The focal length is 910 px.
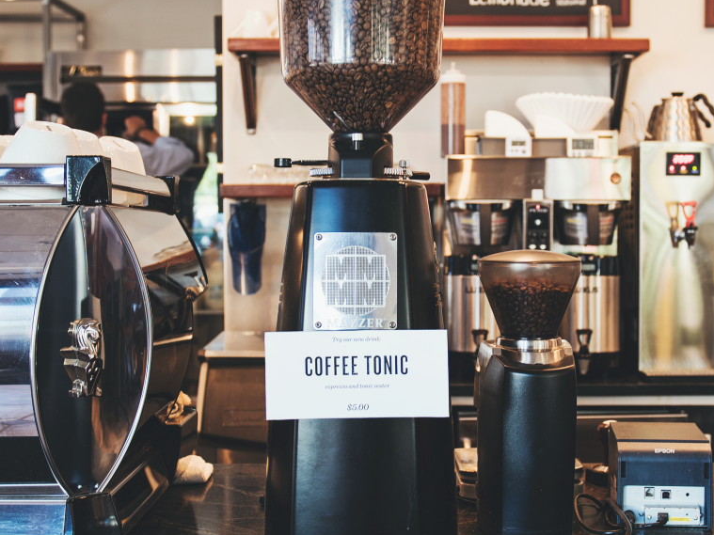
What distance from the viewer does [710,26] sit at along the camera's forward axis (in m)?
2.90

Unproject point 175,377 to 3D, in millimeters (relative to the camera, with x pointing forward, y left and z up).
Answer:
(1286, 247, -152)

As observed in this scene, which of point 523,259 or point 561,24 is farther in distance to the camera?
point 561,24

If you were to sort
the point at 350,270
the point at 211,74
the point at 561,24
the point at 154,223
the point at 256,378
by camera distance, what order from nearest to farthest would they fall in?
the point at 350,270 → the point at 154,223 → the point at 256,378 → the point at 561,24 → the point at 211,74

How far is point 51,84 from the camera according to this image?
5.44 metres

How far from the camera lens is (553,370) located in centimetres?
102

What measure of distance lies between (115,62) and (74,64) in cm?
24

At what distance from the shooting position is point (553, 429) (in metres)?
1.03

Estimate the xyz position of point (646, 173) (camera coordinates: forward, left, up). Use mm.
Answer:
(2525, -826, 267)

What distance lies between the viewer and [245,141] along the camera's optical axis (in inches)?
119

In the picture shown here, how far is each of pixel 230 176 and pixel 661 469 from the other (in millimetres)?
2106

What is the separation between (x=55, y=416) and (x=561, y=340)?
58 centimetres

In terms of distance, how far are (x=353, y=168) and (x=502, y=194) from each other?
1522 mm

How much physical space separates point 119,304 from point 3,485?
236mm

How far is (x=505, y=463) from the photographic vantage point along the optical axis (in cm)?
106

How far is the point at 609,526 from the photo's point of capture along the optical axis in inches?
45.2

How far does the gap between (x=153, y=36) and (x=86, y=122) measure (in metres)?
1.95

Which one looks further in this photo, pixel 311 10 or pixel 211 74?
pixel 211 74

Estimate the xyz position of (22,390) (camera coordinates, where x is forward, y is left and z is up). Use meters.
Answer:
(1.03, 0.36, -0.13)

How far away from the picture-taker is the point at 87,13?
6119mm

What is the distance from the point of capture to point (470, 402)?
2581 millimetres

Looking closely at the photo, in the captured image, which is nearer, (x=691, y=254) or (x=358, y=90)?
(x=358, y=90)

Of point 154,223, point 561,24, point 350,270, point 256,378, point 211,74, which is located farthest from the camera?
point 211,74
